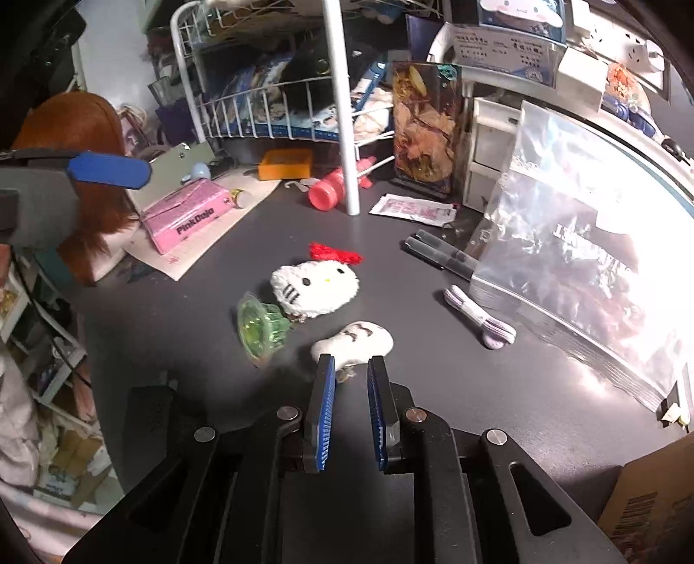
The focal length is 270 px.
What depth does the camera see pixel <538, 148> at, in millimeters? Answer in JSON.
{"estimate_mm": 131}
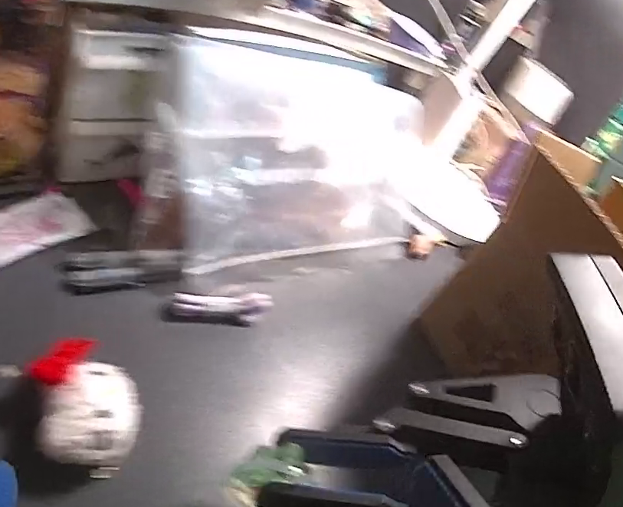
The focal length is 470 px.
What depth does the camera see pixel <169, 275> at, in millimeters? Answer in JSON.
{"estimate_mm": 294}
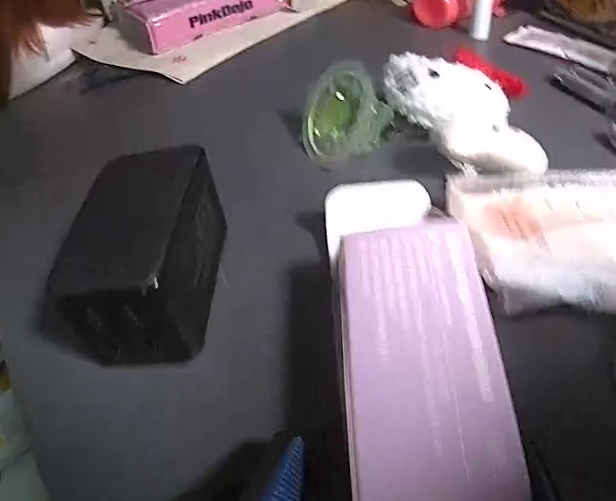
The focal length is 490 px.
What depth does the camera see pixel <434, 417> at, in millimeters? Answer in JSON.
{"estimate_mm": 102}
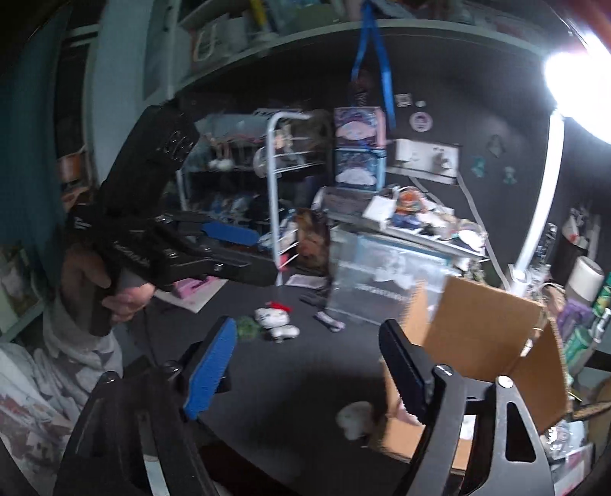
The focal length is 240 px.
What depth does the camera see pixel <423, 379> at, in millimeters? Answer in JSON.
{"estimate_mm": 69}
